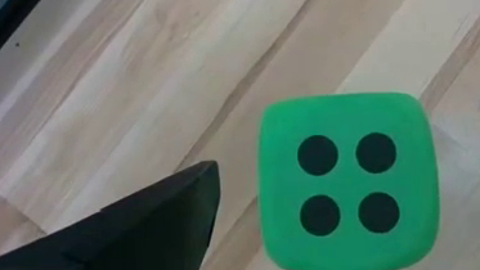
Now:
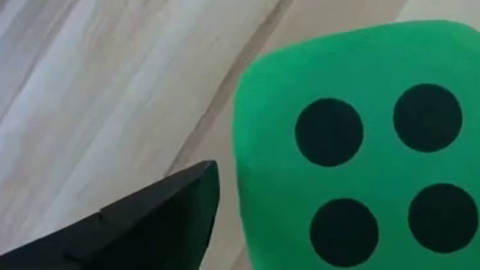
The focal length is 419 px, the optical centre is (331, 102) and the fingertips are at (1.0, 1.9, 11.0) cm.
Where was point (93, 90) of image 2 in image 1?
[124, 102]
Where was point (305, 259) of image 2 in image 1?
[295, 229]
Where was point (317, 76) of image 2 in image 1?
[314, 120]
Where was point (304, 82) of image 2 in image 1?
[305, 123]
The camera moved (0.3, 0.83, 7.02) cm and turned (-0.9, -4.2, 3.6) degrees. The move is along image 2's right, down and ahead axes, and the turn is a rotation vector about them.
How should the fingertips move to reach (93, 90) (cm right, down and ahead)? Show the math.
Same point in image 1: (124, 102)
Lens distortion: small
Without the rotation = (124, 102) rotated by (0.9, 4.2, -3.6) degrees = (161, 107)
Disparity in x = 161 - 93 = 68 px
Pixels from centre = 161 - 331 = -170 px
Depth = (focal length * move right - pixels from centre * move ahead) / disparity = (419 * 0.3 - (-170) * 7.02) / 68 = (125.7 - (-1193.4)) / 68 = 1319.1 / 68 = 19.4 cm
Right of the camera ~ -11.2 cm
Down from the camera ~ -0.5 cm
From the fingertips = (right, down, depth) - fingertips = (-11.2, -0.5, 19.4) - (1.0, 1.9, 11.0) = (-12.2, -2.4, 8.4) cm
If I closed now, would that point be between the fingertips? no
